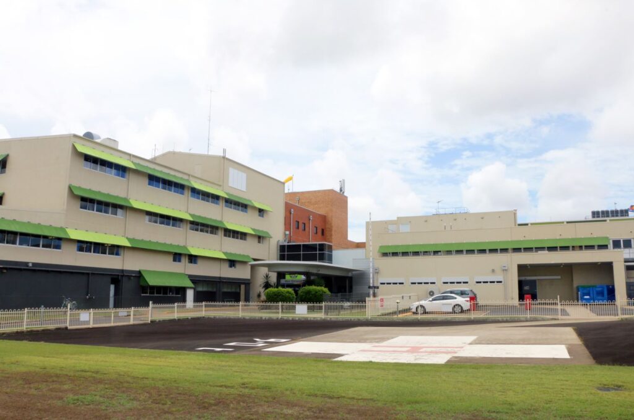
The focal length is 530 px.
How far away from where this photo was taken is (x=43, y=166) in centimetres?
4175

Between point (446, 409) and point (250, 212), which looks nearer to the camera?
point (446, 409)

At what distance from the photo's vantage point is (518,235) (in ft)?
183

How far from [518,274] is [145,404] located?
5333 cm

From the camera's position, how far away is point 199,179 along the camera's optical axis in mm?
55844

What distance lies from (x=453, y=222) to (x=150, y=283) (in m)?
41.8

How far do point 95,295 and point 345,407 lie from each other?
39.3 m

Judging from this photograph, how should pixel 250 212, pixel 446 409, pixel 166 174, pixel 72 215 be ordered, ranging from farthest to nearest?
pixel 250 212 → pixel 166 174 → pixel 72 215 → pixel 446 409

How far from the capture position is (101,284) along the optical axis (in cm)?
4388

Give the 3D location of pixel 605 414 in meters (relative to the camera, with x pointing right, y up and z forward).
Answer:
(3.98, -2.82, 7.36)

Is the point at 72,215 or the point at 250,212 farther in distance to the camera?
the point at 250,212

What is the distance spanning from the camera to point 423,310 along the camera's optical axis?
1405 inches

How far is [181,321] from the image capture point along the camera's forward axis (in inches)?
1390

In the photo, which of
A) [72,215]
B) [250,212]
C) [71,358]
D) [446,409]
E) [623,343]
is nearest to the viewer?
[446,409]

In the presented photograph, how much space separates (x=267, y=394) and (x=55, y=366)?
6254 millimetres

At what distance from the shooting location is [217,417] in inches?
298

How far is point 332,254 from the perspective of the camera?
225 ft

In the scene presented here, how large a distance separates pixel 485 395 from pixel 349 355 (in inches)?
312

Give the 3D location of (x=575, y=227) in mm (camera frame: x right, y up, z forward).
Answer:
(26397, -1802, 54344)

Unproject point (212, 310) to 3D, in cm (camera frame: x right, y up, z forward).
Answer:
(-794, -761, 4025)

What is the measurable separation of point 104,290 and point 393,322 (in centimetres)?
2524

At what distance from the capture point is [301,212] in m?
76.6

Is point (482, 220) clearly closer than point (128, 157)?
No
